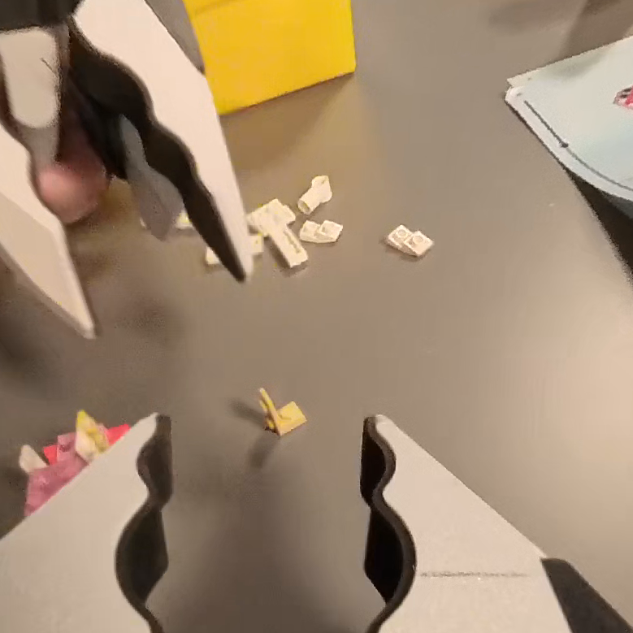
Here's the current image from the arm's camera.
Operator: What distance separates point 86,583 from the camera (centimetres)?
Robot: ~8.0cm
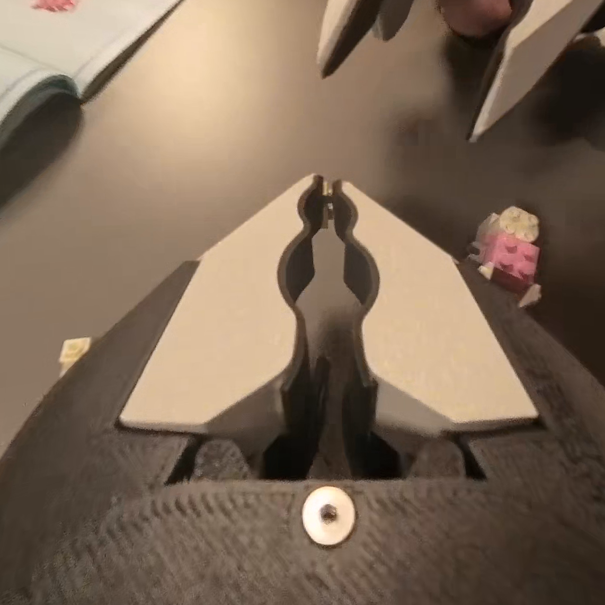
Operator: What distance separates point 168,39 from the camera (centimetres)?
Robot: ~20.0cm
